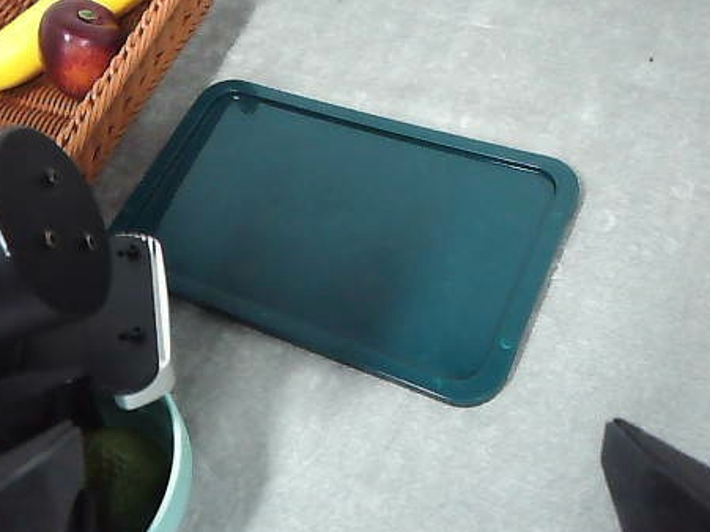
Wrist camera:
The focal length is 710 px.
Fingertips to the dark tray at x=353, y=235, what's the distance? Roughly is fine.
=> 31 cm
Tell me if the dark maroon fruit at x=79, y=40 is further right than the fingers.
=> no
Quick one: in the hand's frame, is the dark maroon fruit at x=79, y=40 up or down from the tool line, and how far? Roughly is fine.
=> up by 5 cm
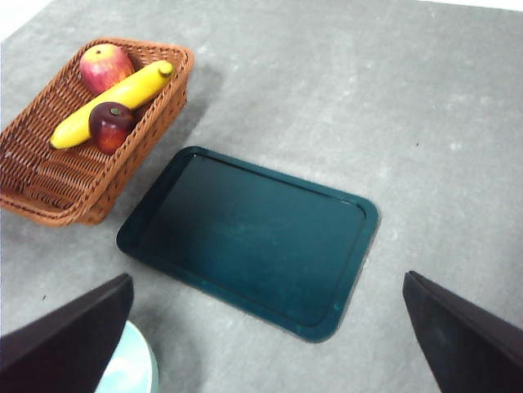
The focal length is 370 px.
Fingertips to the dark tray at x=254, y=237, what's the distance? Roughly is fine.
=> 28 cm
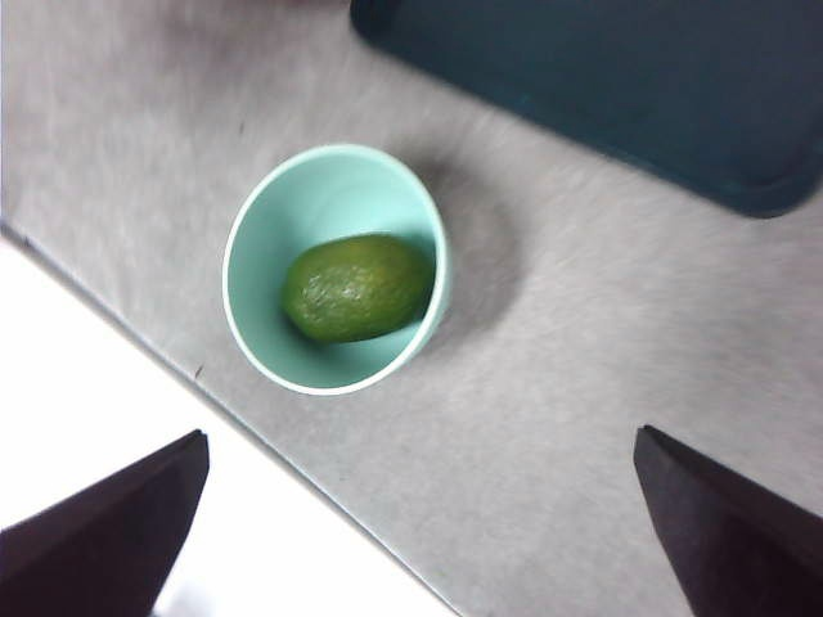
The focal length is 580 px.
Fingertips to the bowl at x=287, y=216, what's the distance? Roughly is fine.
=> 23 cm
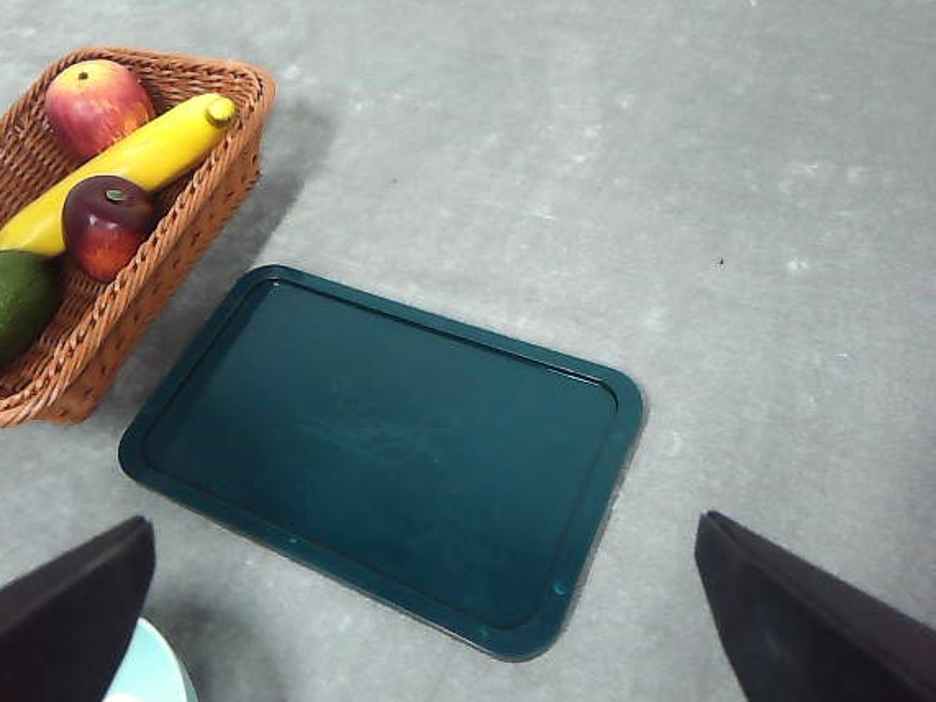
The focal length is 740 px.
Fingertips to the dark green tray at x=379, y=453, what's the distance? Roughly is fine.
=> 28 cm
